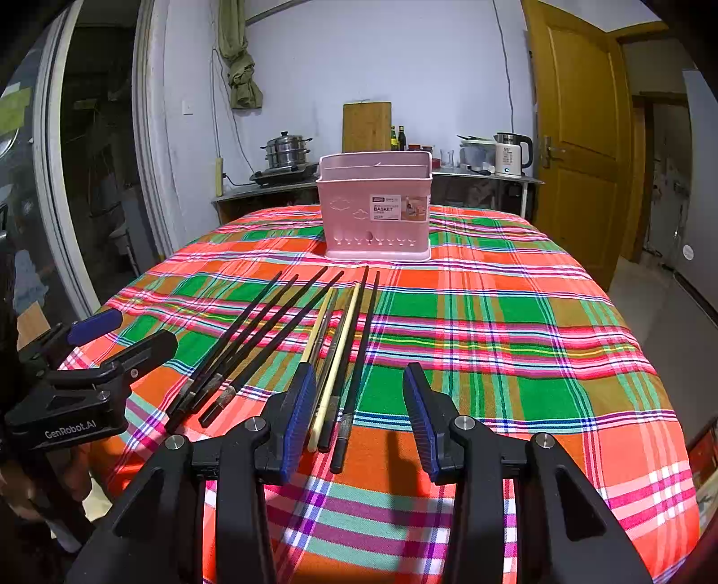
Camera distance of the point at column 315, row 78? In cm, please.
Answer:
136.6 cm.
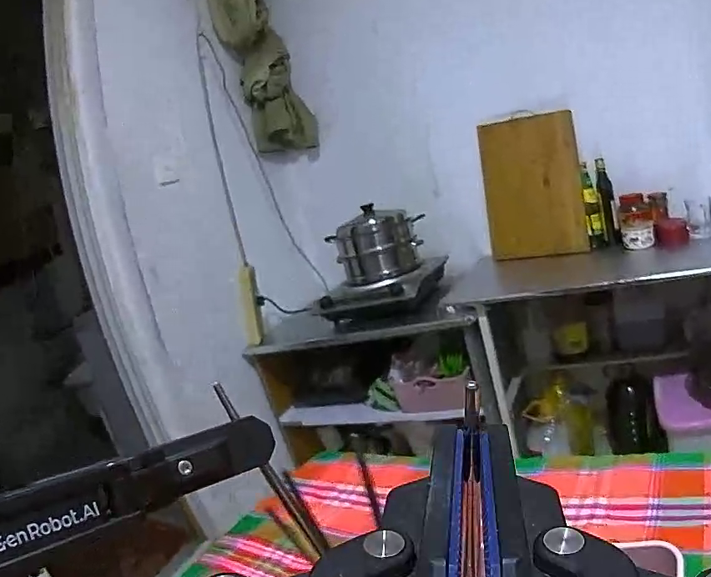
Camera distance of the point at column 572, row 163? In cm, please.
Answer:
140.0 cm.
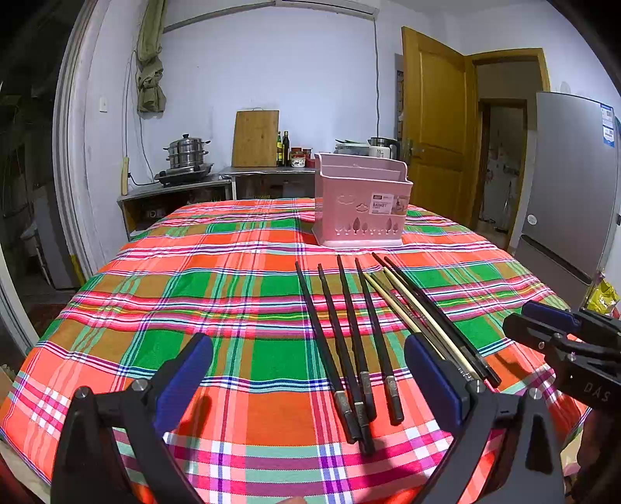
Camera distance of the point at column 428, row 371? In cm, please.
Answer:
8.2 cm.
